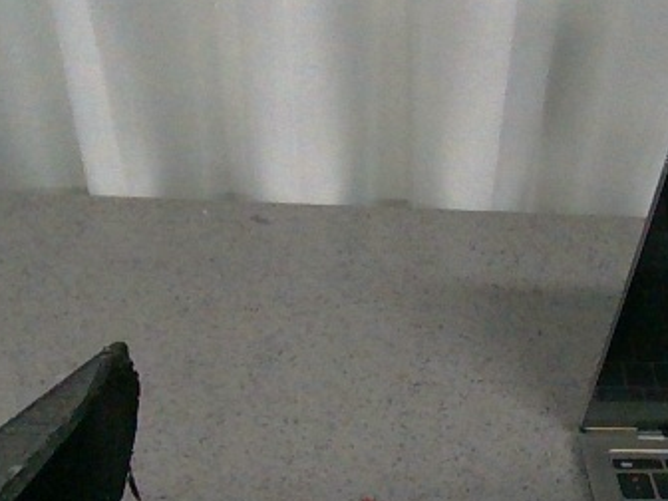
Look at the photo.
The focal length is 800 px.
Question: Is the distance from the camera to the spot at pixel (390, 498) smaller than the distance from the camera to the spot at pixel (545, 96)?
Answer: Yes

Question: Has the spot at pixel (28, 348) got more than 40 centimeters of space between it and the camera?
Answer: Yes

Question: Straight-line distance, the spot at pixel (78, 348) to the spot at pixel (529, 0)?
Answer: 37.9 centimeters

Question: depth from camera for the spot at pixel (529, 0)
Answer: 53.9 centimeters

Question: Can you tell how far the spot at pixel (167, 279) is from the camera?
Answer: 57.0 centimeters

